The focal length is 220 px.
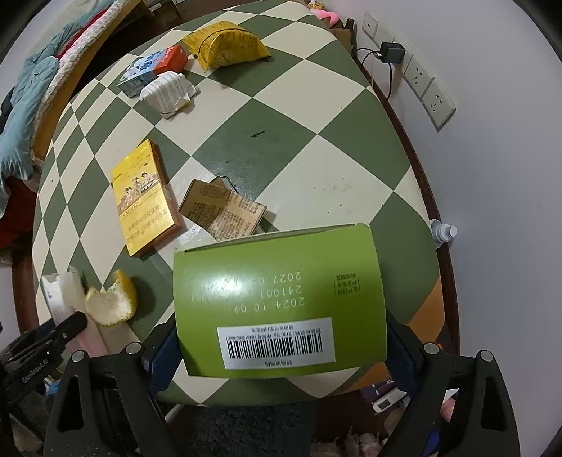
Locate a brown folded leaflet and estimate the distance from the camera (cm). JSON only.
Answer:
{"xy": [222, 208], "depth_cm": 15.5}

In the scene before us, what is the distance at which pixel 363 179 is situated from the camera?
0.517 ft

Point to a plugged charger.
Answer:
[391,53]

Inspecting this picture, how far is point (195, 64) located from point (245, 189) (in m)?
0.199

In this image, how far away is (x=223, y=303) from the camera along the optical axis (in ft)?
0.267

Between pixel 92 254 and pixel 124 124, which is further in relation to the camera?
pixel 124 124

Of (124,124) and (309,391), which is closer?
(309,391)

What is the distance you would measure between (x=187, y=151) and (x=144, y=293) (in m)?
0.131

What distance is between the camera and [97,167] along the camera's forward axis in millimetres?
196

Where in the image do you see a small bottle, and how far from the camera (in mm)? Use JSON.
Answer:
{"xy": [444, 232], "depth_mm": 415}

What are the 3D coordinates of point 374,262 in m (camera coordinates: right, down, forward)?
(0.036, 0.013, 0.080)

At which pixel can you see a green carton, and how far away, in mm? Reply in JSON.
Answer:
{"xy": [280, 302], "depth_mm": 79}

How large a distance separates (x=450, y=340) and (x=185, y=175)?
0.685m

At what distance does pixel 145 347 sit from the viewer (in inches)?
2.68

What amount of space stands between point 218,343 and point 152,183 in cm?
14.7

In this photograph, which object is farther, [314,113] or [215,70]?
[215,70]

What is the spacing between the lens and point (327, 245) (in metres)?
0.083

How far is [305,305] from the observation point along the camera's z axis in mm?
78

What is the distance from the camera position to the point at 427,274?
0.140 m

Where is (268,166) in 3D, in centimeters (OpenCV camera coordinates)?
(-0.9, -4.8, 16.7)

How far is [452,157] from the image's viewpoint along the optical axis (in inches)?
14.61
